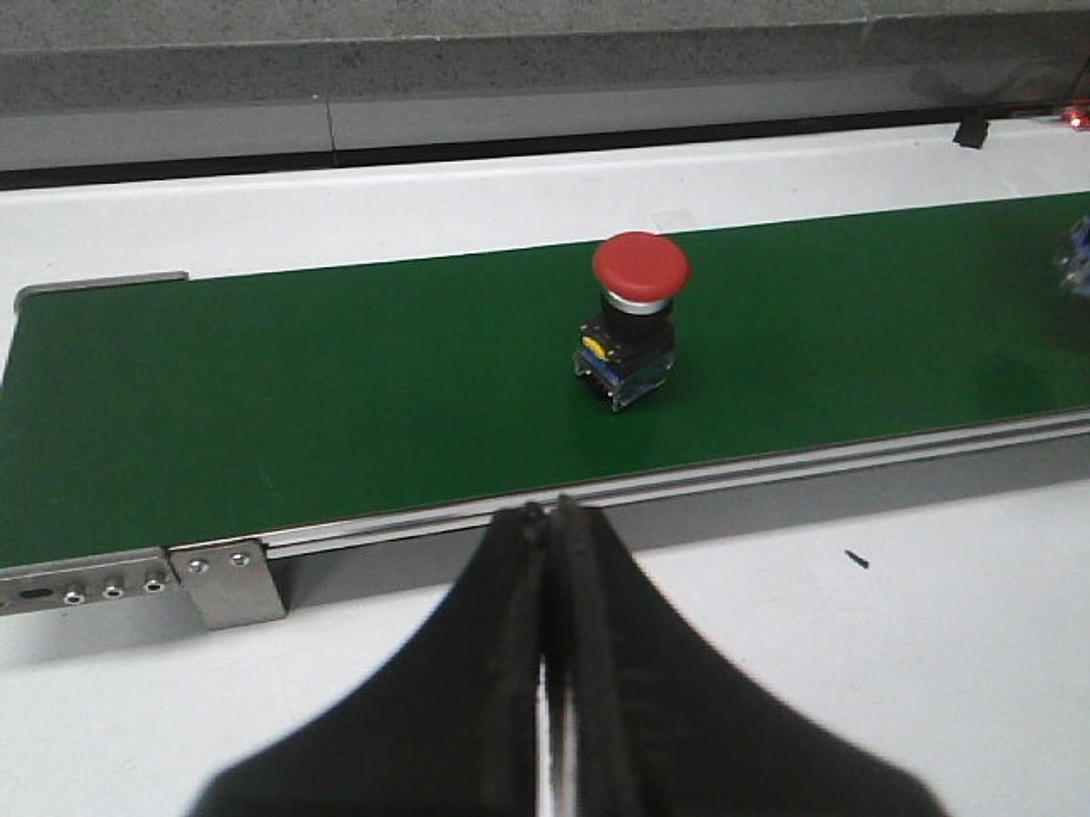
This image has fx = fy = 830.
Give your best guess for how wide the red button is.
Around 3.8cm across.

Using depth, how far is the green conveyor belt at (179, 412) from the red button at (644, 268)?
Best guess: 20.8cm.

